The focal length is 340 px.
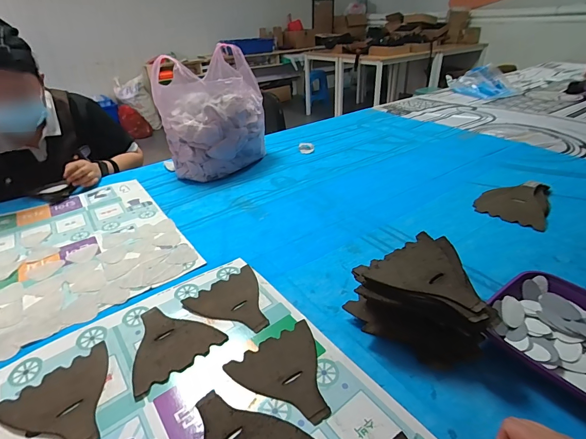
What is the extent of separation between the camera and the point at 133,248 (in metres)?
0.698

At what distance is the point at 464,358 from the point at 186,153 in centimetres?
79.4

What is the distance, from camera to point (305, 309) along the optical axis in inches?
21.07

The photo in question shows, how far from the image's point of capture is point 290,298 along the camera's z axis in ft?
1.831

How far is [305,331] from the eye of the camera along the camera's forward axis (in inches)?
19.52

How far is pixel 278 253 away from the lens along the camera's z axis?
66.6cm

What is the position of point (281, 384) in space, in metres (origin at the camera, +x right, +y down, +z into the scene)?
(-0.014, 0.210, 0.431)

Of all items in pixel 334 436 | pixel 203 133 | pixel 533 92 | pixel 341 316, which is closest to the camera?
pixel 334 436

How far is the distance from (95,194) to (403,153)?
900mm

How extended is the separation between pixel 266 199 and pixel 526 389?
0.613 meters

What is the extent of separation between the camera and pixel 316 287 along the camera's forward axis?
22.68 inches

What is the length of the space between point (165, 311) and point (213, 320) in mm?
83

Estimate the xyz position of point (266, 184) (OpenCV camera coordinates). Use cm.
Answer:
(-7.2, -9.4, 92.0)

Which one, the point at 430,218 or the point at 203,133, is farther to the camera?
the point at 203,133

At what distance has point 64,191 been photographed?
3.012 ft

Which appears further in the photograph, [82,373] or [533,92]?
[533,92]

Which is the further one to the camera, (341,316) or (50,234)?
(50,234)

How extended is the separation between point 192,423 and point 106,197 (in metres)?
0.699

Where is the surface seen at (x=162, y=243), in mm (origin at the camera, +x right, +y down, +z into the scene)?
(-271, 50, 709)

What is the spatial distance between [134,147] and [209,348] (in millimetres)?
921

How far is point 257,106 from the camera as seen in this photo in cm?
101.0

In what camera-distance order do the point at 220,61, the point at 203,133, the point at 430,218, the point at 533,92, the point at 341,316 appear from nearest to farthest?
the point at 341,316, the point at 430,218, the point at 203,133, the point at 220,61, the point at 533,92

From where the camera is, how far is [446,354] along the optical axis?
1.416 feet
